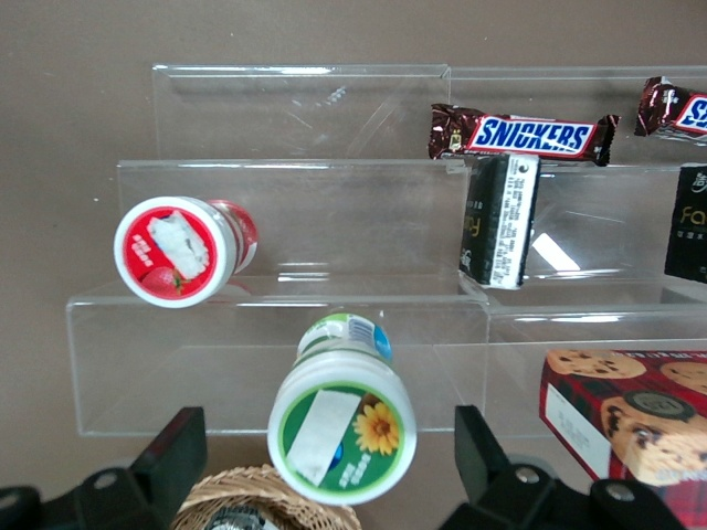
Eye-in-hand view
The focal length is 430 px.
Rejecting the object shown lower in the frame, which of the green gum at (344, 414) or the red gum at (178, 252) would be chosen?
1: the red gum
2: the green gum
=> 1
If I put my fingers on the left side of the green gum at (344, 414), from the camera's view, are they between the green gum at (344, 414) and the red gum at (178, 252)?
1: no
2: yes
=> 2
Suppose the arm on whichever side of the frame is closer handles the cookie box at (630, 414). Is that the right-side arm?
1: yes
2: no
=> 1
